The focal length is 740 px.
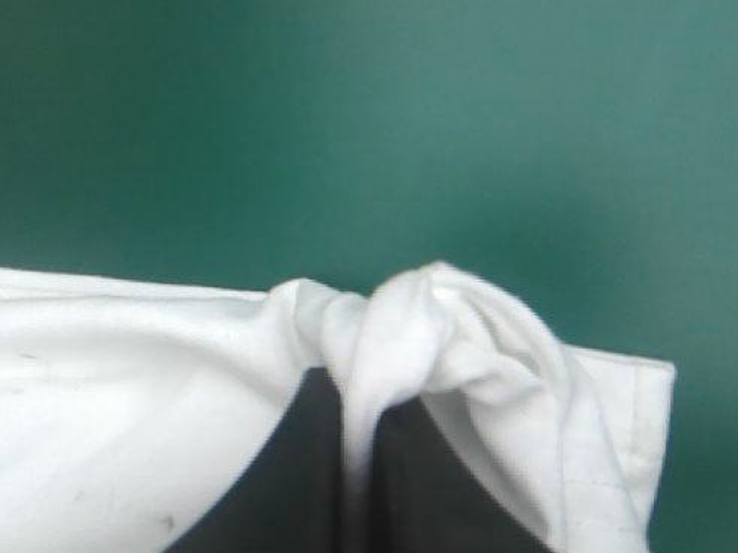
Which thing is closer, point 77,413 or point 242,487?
point 242,487

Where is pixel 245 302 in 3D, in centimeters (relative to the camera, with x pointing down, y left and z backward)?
(0.5, 2.5, -14.8)

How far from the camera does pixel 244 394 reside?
14.3 cm

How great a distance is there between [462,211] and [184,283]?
0.061 metres

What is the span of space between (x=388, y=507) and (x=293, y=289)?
0.066 metres

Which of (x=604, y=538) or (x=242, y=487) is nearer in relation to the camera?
(x=242, y=487)

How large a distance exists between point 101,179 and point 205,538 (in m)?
0.108

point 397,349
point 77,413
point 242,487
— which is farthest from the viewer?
point 77,413

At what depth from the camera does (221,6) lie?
0.506 ft

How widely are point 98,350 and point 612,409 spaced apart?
98 mm

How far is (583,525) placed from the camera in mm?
128

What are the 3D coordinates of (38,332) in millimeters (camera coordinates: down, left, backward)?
(11, 66, -147)

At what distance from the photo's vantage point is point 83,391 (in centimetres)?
14.9

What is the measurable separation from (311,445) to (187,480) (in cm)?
6.1

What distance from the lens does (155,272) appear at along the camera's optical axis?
0.159 m

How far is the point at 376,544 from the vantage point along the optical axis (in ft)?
0.306

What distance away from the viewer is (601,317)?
5.60 inches

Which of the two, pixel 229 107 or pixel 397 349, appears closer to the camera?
pixel 397 349

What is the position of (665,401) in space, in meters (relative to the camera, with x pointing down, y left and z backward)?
(0.022, -0.053, -0.138)

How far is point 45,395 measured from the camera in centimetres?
15.0

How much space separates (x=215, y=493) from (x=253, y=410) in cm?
1.7

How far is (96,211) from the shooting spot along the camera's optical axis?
0.530 feet

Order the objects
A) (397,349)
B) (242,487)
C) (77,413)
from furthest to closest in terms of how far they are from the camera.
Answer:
(77,413), (397,349), (242,487)
